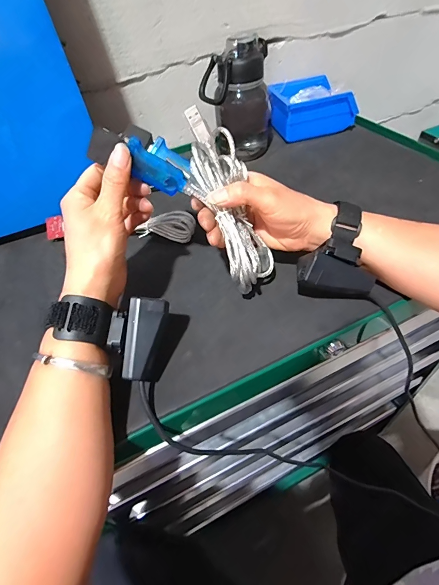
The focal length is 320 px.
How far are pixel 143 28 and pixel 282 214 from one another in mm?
405

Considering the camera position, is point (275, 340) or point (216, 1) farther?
point (216, 1)

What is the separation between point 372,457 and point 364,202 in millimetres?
506

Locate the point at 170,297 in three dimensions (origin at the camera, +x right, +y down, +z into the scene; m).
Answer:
(-0.056, 0.006, 0.369)

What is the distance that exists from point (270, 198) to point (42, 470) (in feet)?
0.890

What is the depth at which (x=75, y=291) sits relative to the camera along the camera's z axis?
25.2 centimetres

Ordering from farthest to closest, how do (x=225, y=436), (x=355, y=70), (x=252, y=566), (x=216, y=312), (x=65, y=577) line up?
(x=355, y=70), (x=252, y=566), (x=225, y=436), (x=216, y=312), (x=65, y=577)

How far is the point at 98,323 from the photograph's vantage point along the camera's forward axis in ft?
0.827

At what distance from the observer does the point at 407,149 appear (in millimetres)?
549

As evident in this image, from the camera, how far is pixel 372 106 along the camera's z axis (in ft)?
5.068

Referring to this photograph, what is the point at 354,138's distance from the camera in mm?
583

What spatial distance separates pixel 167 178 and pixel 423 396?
4.087ft

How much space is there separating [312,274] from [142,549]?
0.384m

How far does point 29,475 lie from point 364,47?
176.3 centimetres

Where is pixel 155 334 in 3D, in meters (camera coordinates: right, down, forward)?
(-0.054, 0.035, 0.273)

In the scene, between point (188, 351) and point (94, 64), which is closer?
point (188, 351)

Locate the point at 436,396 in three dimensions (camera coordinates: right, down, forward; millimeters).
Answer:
(764, 366, 1153)

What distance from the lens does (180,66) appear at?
534 mm

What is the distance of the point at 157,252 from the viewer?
1.427 feet

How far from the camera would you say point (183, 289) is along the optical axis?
0.379 m

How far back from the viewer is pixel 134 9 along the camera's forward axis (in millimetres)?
463

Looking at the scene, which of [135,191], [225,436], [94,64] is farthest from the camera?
[94,64]

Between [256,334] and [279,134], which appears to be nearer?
[256,334]
